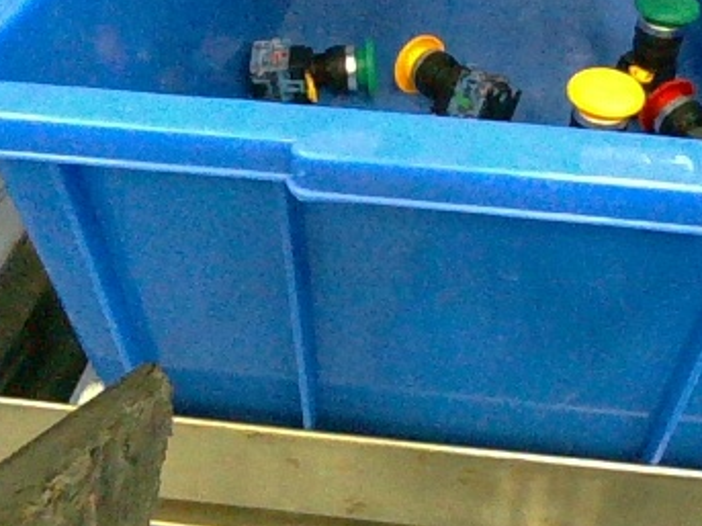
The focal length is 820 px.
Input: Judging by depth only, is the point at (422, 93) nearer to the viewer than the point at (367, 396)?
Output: Nope
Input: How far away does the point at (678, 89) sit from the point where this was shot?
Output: About 18.0 inches
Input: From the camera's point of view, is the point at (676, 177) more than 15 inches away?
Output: Nope
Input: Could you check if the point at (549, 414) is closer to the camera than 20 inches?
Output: Yep
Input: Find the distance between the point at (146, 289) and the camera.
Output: About 11.0 inches
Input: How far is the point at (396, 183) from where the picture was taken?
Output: About 8.0 inches
